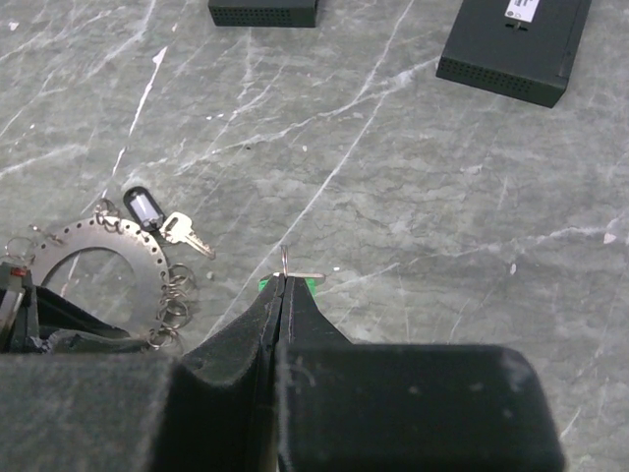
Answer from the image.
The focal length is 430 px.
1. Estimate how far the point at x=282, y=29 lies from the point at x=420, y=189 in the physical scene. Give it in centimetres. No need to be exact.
~21 cm
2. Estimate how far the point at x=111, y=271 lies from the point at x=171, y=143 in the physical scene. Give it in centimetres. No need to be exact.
~12 cm
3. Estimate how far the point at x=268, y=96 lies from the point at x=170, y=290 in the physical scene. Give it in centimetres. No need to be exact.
~19 cm
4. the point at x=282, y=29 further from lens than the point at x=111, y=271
yep
